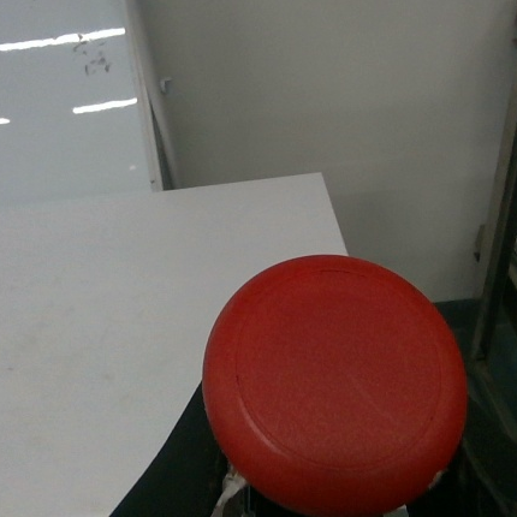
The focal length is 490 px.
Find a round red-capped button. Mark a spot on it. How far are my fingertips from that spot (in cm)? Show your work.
Where the fingertips would meet: at (317, 351), depth: about 10.0 cm
Round red-capped button: at (336, 384), depth: about 6.3 cm
Forward = object depth - fingertip depth = 6.3 - 10.0 = -3.7 cm
Right of the fingertips: about -0.1 cm
Down from the fingertips: about -0.4 cm
Total distance = sqrt(forward^2 + right^2 + down^2) = sqrt((-3.7)^2 + (-0.1)^2 + (-0.4)^2) = 3.7 cm
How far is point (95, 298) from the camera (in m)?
0.538
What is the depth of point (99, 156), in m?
0.724
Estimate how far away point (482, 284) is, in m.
1.082
